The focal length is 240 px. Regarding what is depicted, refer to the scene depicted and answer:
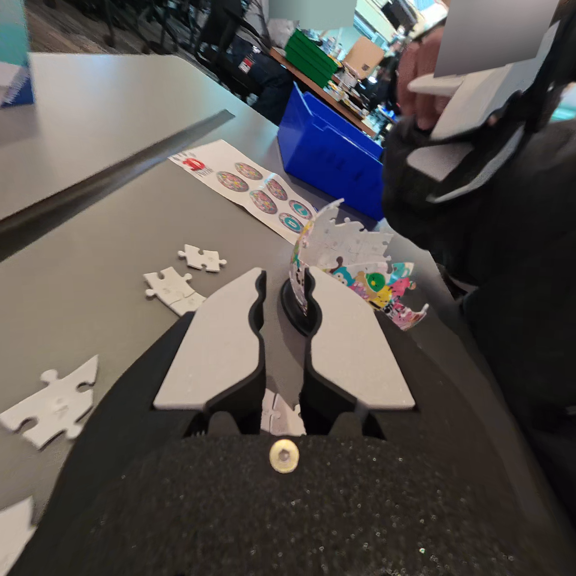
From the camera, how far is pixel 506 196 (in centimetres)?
34.7

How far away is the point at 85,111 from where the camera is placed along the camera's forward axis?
10.41 inches

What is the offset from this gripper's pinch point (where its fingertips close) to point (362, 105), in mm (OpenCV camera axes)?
(454, -1094, 1318)

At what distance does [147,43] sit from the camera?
7.263 ft

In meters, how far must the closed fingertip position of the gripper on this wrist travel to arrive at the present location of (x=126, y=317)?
0.111

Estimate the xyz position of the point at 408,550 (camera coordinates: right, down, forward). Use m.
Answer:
(0.019, 0.041, 0.038)

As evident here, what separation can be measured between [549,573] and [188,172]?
35.7cm

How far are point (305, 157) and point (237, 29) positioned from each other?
199.8 cm

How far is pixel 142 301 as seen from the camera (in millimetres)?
173

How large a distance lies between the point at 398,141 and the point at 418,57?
91 millimetres

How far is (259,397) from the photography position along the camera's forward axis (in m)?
0.074

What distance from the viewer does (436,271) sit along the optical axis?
59.6cm

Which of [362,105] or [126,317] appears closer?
[126,317]

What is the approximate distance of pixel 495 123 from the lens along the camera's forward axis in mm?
170

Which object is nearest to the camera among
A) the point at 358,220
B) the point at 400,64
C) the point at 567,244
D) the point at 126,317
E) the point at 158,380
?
the point at 158,380

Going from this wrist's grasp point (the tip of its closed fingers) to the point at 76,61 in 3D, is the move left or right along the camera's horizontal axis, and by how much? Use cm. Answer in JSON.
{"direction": "left", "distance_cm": 27.3}

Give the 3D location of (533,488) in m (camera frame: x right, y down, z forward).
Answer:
(0.279, 0.229, 0.275)

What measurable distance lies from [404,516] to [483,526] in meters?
0.013

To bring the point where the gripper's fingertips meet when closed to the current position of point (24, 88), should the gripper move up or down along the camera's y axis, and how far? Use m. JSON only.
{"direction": "up", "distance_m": 0.170}

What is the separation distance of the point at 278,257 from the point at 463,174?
18.5 cm

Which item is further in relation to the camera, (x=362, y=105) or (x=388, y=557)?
(x=362, y=105)

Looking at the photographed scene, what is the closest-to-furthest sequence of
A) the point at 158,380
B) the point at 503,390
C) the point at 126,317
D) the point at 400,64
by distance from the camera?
the point at 158,380
the point at 126,317
the point at 400,64
the point at 503,390

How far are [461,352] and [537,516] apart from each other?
0.193m

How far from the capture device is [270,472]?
0.047 metres

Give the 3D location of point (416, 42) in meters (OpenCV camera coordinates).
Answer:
(0.103, -0.195, 0.193)

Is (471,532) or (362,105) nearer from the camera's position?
(471,532)

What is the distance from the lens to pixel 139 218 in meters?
0.215
